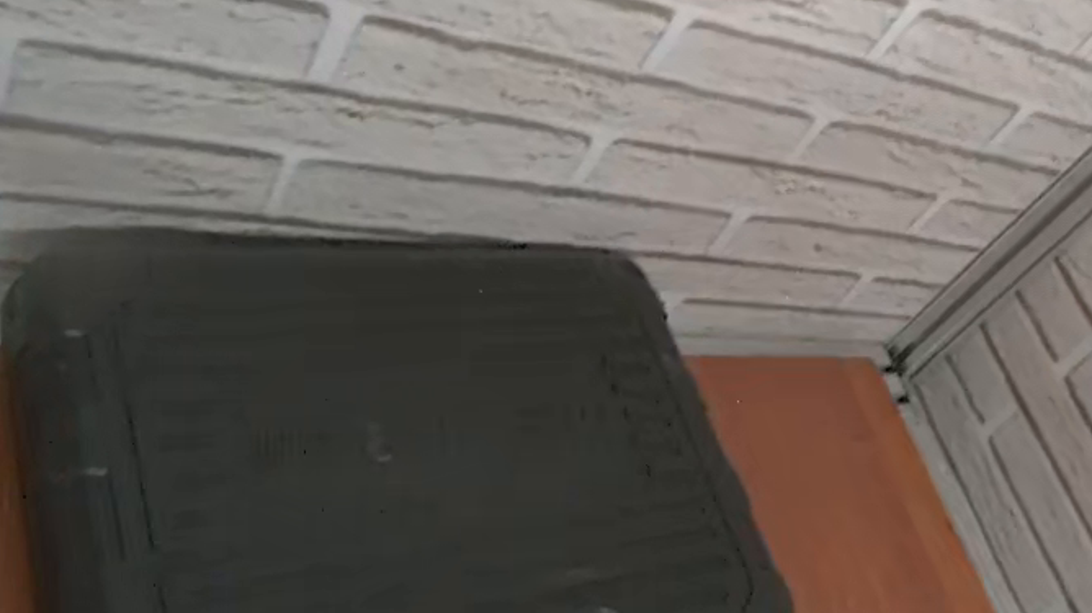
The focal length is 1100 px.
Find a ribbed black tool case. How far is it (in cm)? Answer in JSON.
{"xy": [380, 483], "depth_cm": 53.2}
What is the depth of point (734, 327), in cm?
87.6
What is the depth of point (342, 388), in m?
0.553
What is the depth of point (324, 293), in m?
0.580
